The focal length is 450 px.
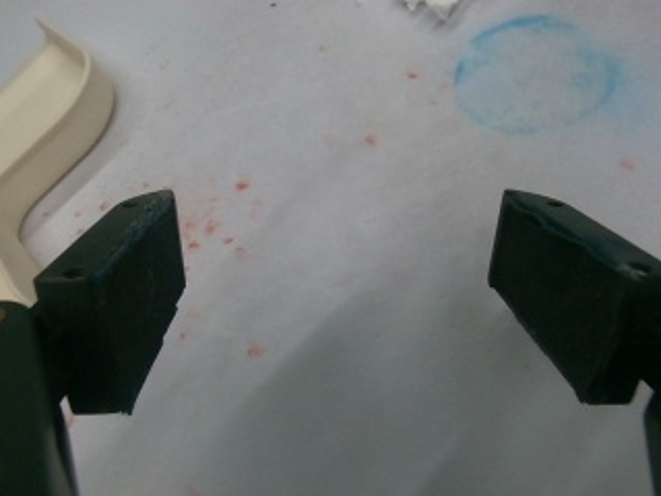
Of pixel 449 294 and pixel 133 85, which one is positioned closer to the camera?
pixel 449 294

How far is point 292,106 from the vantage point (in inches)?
6.45

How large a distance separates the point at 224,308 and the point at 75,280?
6.6 cm

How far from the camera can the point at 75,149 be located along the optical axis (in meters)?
0.179

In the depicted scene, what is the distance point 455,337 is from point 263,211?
0.233 feet

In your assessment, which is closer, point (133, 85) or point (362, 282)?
point (362, 282)

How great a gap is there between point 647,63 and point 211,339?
0.148 meters

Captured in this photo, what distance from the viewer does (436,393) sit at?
0.348 feet

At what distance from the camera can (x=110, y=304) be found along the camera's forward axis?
72 mm

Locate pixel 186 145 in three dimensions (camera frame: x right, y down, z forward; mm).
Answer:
(-55, -39, 171)

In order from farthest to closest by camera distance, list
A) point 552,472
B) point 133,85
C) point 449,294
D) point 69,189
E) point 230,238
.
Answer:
point 133,85 > point 69,189 > point 230,238 > point 449,294 > point 552,472

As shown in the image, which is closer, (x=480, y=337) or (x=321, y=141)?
(x=480, y=337)

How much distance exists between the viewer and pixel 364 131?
14.9 centimetres

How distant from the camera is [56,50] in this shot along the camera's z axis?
0.739 feet

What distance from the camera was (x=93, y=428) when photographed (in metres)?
0.126

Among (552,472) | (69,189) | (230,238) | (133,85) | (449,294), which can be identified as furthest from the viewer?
(133,85)

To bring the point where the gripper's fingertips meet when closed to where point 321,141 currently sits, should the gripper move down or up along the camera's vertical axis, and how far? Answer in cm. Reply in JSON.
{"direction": "up", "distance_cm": 3.1}

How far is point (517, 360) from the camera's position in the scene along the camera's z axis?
10.5 cm

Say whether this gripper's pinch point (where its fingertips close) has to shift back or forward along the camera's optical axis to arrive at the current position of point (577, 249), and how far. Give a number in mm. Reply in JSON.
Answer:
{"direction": "back", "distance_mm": 31}

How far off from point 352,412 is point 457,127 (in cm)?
8.9

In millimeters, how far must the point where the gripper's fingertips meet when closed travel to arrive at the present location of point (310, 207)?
34

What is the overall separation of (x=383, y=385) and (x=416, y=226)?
0.045 m

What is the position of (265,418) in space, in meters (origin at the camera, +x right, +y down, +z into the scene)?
(-0.017, 0.044, 0.114)

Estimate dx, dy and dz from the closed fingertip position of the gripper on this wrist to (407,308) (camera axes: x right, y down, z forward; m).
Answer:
(0.019, 0.020, 0.009)

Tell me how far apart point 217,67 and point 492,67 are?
110 mm

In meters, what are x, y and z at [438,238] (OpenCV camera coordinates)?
(0.029, -0.003, 0.124)

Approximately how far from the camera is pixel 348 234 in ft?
0.434
